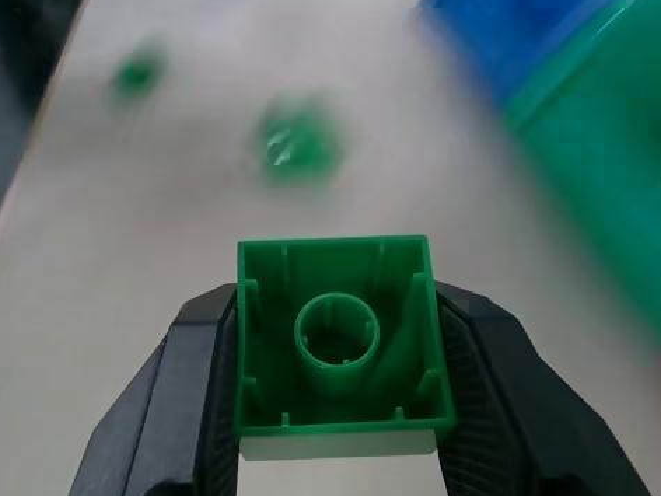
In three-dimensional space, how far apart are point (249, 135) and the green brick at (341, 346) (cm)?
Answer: 19.0cm.
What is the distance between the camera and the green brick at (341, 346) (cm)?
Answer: 9.7cm.
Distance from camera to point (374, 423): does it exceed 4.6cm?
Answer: Yes.
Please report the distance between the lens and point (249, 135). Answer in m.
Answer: 0.268m.
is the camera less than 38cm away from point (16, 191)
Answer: Yes.
